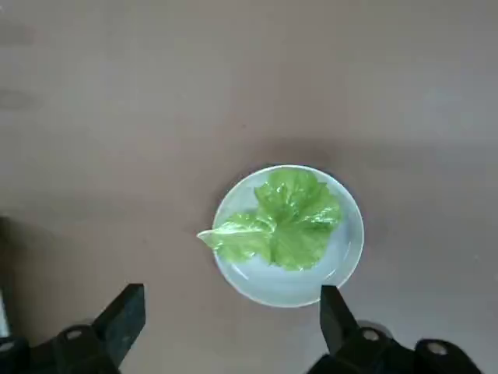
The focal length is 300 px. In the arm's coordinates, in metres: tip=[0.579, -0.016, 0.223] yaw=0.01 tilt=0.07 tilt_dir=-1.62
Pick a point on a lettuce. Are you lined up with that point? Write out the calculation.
Lettuce: pixel (288, 219)
Where the gripper would land: (247, 198)
Error right in the picture ≈ 0.051 m
Error up in the picture ≈ -0.026 m
Picture right, in the arm's axes = (cos(yaw), sin(yaw)) = (cos(0.01), sin(0.01)) = (1.000, 0.010)
Picture up, in the arm's axes = (-sin(yaw), cos(yaw)) = (-0.010, 1.000)
Move = error right × picture right + error up × picture up = 0.051 × (1.000, 0.010) + (-0.026) × (-0.010, 1.000) = (0.051, -0.025) m
Target = tip + move = (0.579, -0.016) + (0.051, -0.025) = (0.630, -0.041) m
Length of the move = √(0.051² + (-0.025)²) = 0.057 m
Lined up (within 0.02 m)? 0.057 ≥ 0.02, so no
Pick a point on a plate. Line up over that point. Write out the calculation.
Plate: pixel (288, 289)
Where the gripper would land: (247, 198)
Error right in the picture ≈ 0.054 m
Error up in the picture ≈ -0.123 m
Picture right, in the arm's axes = (cos(yaw), sin(yaw)) = (cos(0.01), sin(0.01)) = (1.000, 0.010)
Picture up, in the arm's axes = (-sin(yaw), cos(yaw)) = (-0.010, 1.000)
Move = error right × picture right + error up × picture up = 0.054 × (1.000, 0.010) + (-0.123) × (-0.010, 1.000) = (0.055, -0.122) m
Target = tip + move = (0.579, -0.016) + (0.055, -0.122) = (0.634, -0.138) m
Length of the move = √(0.055² + (-0.122)²) = 0.134 m
Lined up already (within 0.02 m)? 0.134 ≥ 0.02, so no
